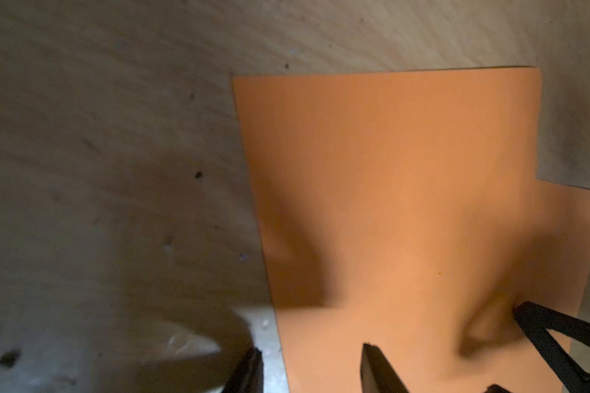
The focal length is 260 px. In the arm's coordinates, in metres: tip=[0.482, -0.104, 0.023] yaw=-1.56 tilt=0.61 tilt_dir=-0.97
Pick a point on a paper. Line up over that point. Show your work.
Paper: at (414, 229)
Where the gripper would land: (294, 342)
Error right in the image ~ 0.063 m
Error up in the image ~ 0.036 m
Image right, in the arm's axes = (cos(yaw), sin(yaw)) = (cos(-1.56), sin(-1.56)) = (0.011, -1.000)
Image up, in the arm's axes = (-sin(yaw), cos(yaw)) = (1.000, 0.011)
Move = error right * image right + error up * image up = 0.063 * (0.011, -1.000) + 0.036 * (1.000, 0.011) = (0.037, -0.063) m
Target = tip + move = (0.482, -0.104) + (0.037, -0.063) = (0.519, -0.167) m
Distance to move = sqrt(0.037**2 + (-0.063)**2) = 0.073 m
Lined up before moving (within 0.02 m)? 0.073 >= 0.02, so no
